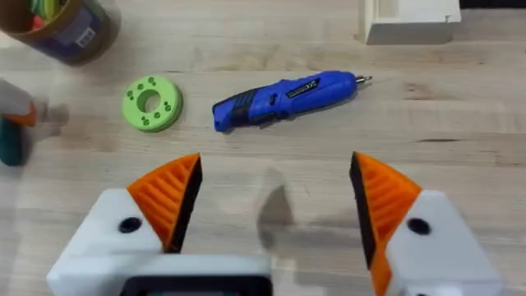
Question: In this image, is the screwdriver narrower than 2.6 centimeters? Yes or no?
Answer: no

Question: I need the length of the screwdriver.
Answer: close to 23.1 centimeters

